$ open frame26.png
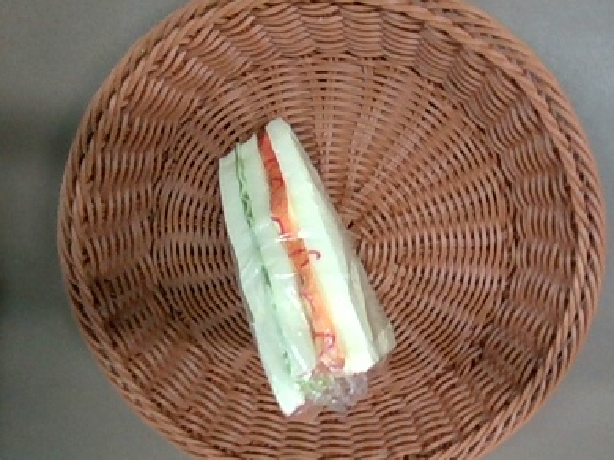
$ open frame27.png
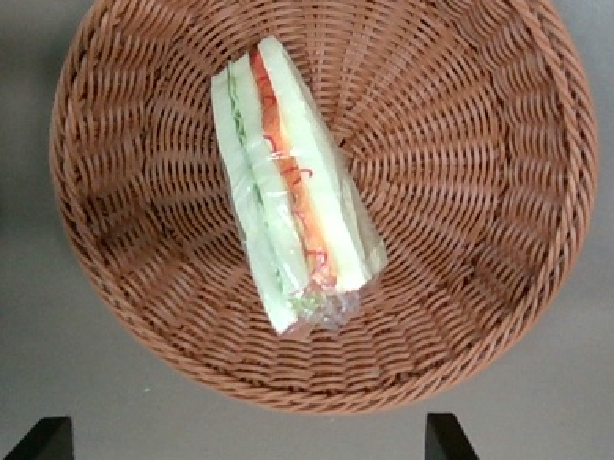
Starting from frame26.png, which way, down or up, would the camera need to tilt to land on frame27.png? down
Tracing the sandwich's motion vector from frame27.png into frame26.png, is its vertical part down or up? down
